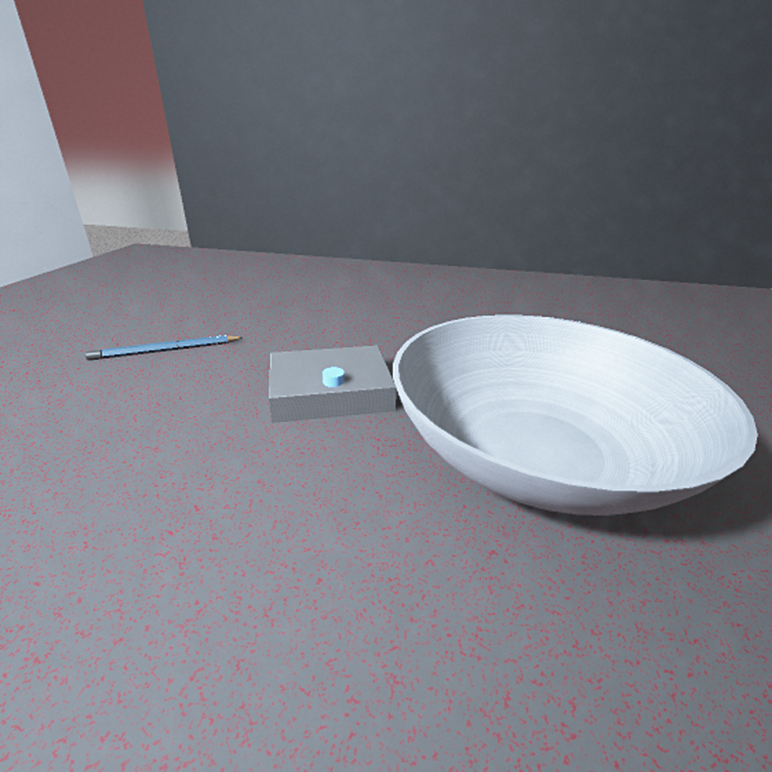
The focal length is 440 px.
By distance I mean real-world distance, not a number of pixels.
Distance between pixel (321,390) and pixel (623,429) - 181 mm
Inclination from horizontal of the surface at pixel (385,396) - 90 degrees
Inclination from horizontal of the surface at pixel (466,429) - 9 degrees
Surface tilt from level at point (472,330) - 69 degrees
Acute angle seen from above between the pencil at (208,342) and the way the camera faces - 69 degrees
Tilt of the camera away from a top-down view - 60 degrees
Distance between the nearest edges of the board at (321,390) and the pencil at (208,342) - 69 mm
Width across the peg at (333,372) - 13 mm
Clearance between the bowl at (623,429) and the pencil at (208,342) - 174 mm
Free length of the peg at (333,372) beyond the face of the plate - 7 mm
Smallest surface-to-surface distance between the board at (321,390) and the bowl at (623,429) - 19 mm
